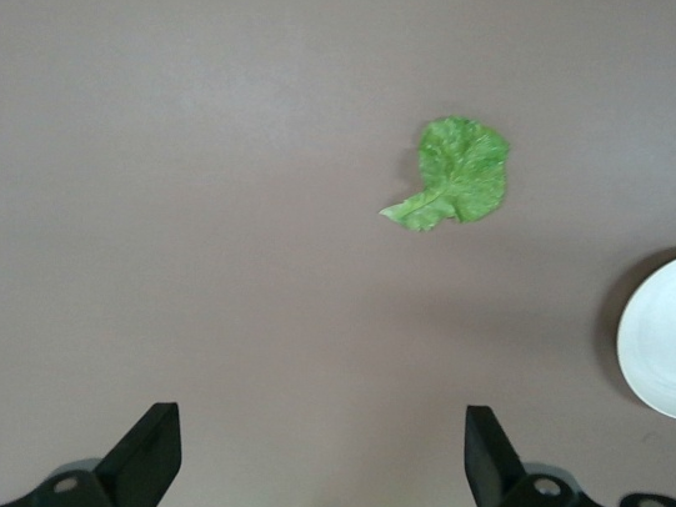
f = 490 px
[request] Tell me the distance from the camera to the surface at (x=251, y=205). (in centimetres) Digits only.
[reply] 63.7
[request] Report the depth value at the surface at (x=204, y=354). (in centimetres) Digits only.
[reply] 68.5
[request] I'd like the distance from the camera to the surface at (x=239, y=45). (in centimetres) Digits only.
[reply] 59.9
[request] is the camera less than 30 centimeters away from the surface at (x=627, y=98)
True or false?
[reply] False
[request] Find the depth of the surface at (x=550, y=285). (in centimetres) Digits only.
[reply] 61.5
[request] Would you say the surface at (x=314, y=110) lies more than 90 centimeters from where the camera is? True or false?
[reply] False
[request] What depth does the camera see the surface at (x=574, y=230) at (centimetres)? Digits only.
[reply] 59.8
